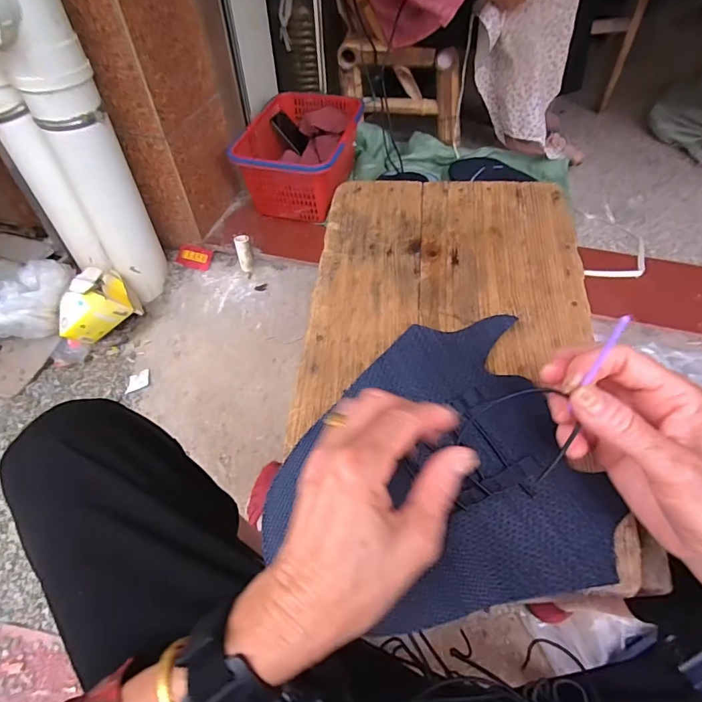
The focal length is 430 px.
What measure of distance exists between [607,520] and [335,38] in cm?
126.0

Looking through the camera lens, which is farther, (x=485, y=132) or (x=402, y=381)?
(x=485, y=132)

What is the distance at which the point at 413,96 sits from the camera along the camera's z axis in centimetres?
107.5

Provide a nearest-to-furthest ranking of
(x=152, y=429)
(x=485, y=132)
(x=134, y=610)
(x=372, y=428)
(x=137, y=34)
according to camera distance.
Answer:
(x=372, y=428)
(x=134, y=610)
(x=152, y=429)
(x=137, y=34)
(x=485, y=132)

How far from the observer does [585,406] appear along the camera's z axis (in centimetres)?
23.8

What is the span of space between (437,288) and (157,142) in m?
0.72

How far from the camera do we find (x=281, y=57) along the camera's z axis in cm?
122.1

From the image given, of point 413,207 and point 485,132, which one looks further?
point 485,132

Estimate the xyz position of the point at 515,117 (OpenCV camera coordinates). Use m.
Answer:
(0.393, -0.558, 1.028)

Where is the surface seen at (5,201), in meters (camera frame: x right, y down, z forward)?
(-0.950, -0.410, 1.193)

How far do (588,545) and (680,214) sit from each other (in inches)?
42.92

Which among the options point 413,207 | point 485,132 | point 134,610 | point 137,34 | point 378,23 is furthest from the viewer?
point 485,132

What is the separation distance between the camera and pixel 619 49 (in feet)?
4.02

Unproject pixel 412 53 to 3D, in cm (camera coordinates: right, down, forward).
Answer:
(14.1, -68.1, 98.6)

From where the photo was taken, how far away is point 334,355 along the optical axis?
1.208ft

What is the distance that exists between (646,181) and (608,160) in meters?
0.11

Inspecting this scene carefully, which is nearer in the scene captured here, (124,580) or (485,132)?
(124,580)

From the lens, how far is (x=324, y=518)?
0.22 m

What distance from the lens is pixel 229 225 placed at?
3.446 feet

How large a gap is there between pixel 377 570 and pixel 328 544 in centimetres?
2.7

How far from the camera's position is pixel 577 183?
112.4 centimetres

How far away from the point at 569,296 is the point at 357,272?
0.19 meters

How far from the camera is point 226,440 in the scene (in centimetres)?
80.9
